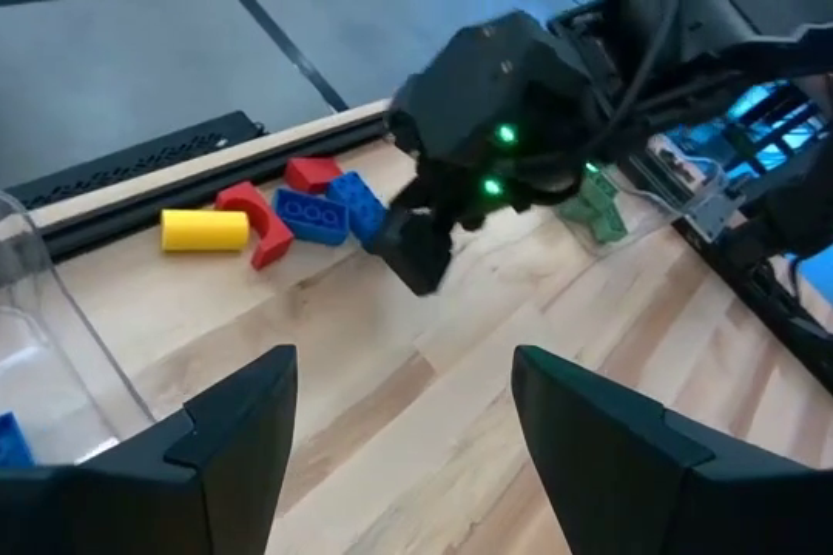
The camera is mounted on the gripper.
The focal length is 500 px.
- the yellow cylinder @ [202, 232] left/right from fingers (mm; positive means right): -128
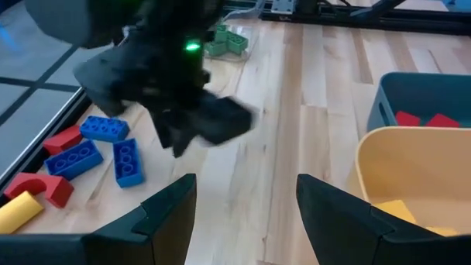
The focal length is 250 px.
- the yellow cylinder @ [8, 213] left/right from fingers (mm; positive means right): -256
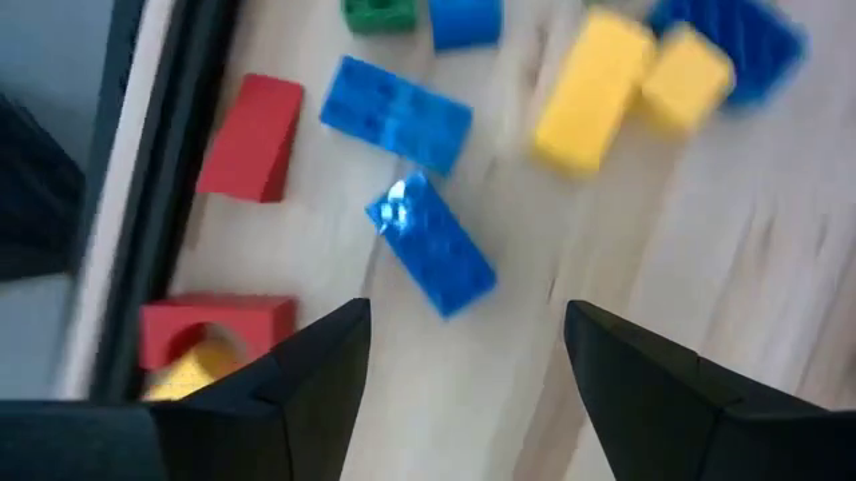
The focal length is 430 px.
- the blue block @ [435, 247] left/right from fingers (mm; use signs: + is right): -9
